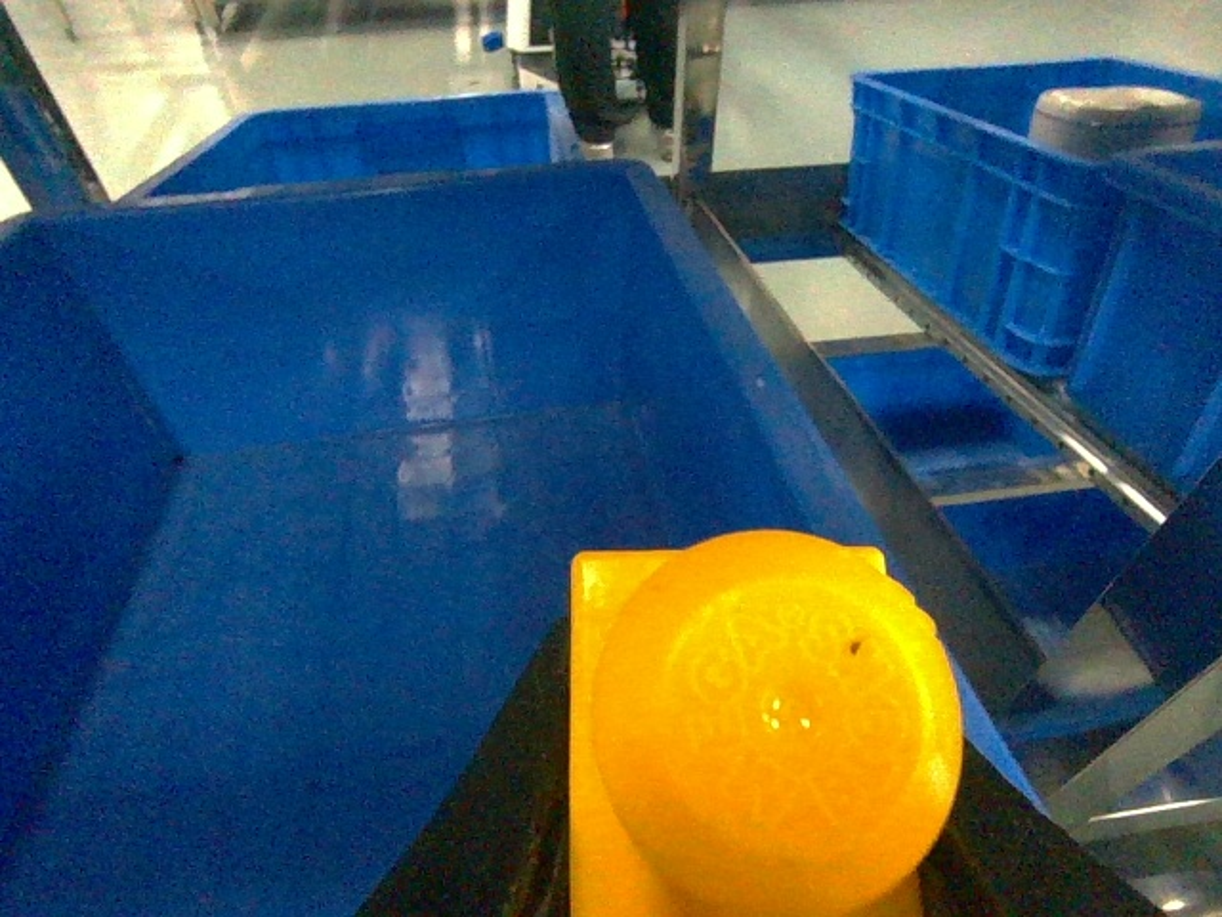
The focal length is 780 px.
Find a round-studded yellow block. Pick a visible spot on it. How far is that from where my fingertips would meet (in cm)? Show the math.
Where the fingertips would meet: at (703, 655), depth ≈ 10.0 cm
Round-studded yellow block: at (778, 726), depth ≈ 6.0 cm
Ahead = object depth - fingertip depth = 6.0 - 10.0 = -4.0 cm
Right of the fingertips ≈ 0.2 cm
Down from the fingertips ≈ -0.3 cm
Total distance = sqrt(ahead^2 + right^2 + down^2) = sqrt((-4.0)^2 + 0.2^2 + (-0.3)^2) = 4.0 cm
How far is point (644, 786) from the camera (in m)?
0.060
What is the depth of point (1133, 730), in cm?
26.0
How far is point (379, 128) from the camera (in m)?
0.786
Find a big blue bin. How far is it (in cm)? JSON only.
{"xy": [503, 128], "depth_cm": 81.0}
